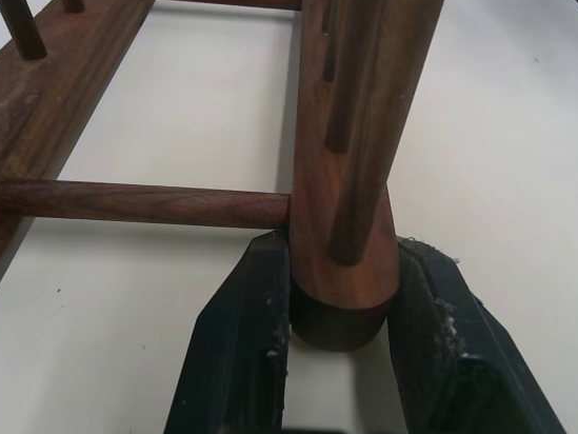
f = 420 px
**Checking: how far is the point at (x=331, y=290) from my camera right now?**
8 cm.

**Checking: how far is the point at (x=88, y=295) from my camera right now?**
10 cm.

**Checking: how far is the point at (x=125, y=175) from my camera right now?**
13 cm.

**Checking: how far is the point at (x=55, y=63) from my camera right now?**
14 cm.

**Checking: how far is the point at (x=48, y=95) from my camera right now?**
13 cm.

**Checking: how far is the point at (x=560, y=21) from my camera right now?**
22 cm.

